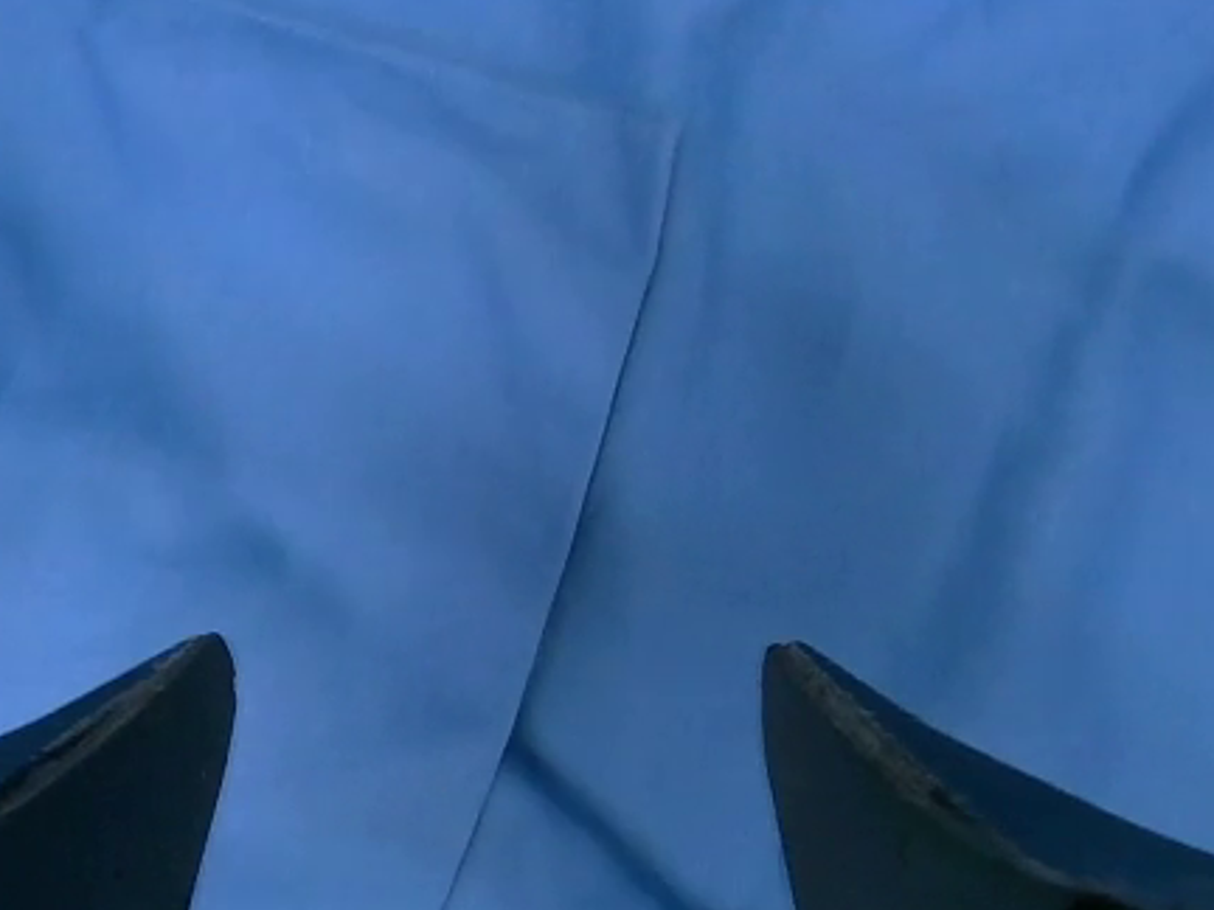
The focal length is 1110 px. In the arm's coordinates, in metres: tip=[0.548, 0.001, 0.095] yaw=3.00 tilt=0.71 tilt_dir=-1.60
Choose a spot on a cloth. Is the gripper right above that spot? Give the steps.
Cloth: at (507, 285)
Where the gripper would land: (553, 554)
Offset right in the image ≈ -0.009 m
Offset up in the image ≈ 0.052 m
Image right, in the arm's axes = (cos(yaw), sin(yaw)) = (cos(3.00), sin(3.00)) = (-0.990, 0.141)
Image up, in the arm's axes = (-sin(yaw), cos(yaw)) = (-0.141, -0.990)
Move = offset right × image right + offset up × image up = -0.009 × (-0.990, 0.141) + 0.052 × (-0.141, -0.990) = (0.002, -0.053) m
Target = tip + move = (0.548, 0.001) + (0.002, -0.053) = (0.550, -0.052) m
Distance to move = √(0.002² + (-0.053)²) = 0.053 m
Lined up (within 0.02 m)? 0.053 ≥ 0.02, so no
